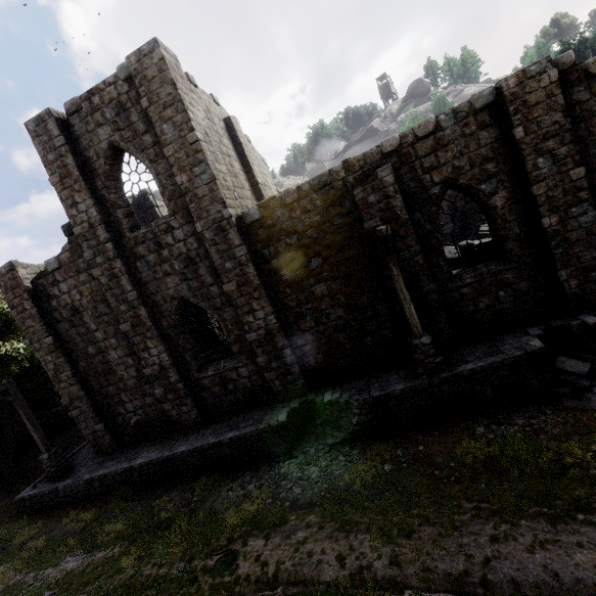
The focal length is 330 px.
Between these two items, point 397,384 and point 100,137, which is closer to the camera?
point 397,384

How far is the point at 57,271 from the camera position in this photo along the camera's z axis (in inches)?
520

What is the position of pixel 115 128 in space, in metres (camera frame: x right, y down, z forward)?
(-6.46, -5.99, 11.53)

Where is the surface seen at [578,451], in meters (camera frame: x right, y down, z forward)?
(6.04, 3.31, 7.08)

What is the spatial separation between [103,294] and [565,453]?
15253 mm

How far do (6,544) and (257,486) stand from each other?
10544mm

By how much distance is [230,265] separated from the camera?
11.5 metres

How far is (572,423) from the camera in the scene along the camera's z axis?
791 cm

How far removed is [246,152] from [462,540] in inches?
630

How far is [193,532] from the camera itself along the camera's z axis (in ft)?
29.1

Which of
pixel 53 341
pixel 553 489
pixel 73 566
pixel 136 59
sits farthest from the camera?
pixel 53 341

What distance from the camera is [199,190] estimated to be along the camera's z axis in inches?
439

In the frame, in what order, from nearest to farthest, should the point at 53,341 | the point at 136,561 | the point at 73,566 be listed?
the point at 136,561
the point at 73,566
the point at 53,341

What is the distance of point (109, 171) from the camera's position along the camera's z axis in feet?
39.3

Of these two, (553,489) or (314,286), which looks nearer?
(553,489)

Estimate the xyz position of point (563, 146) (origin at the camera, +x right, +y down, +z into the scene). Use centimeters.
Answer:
(730, -416, 909)

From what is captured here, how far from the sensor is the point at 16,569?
1025 cm

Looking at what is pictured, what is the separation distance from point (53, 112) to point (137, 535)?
47.1ft

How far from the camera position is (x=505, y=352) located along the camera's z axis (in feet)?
31.2

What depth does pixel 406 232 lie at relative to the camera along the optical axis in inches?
406

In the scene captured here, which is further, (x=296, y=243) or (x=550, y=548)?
(x=296, y=243)

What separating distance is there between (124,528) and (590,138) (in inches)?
711

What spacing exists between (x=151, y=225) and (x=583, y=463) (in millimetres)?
13920
